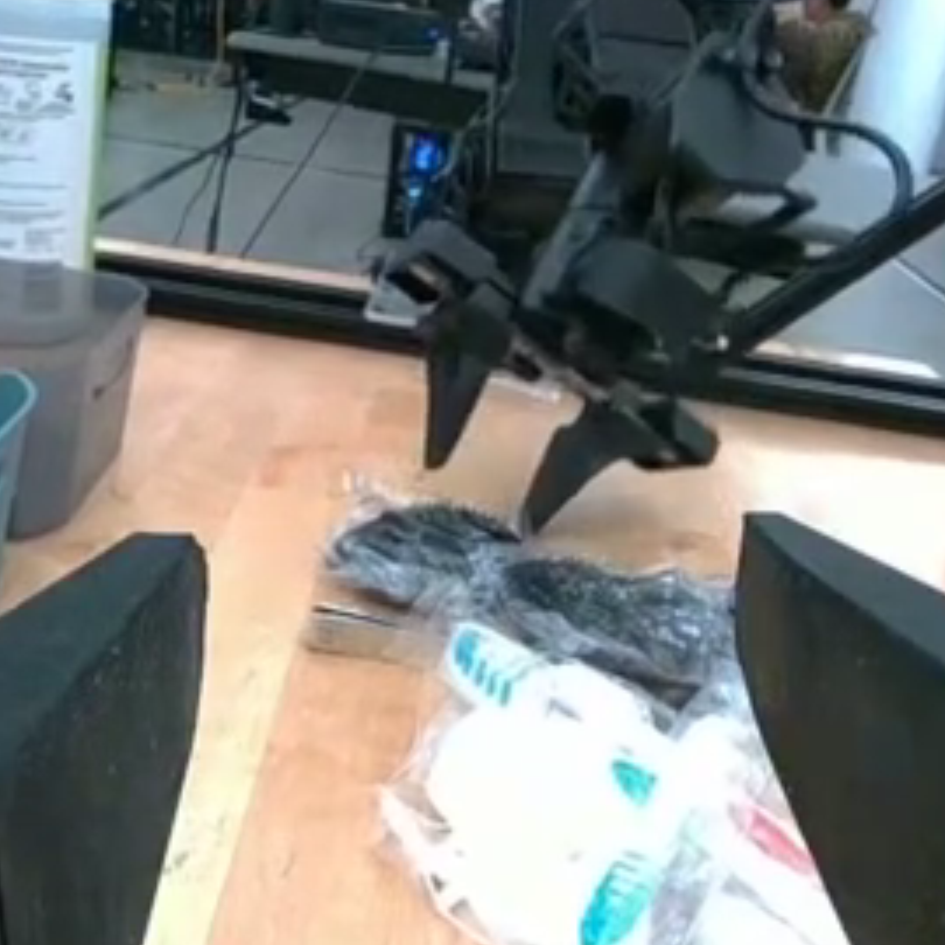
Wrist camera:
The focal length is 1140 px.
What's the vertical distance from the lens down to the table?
It's 0.245 m up.

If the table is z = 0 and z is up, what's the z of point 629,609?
It's 0.031 m up.

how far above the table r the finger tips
I'd estimate 0.192 m.

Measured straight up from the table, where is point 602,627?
Its height is 0.030 m.

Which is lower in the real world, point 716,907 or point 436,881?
Point 436,881 is lower.

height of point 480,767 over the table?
Its height is 0.022 m.

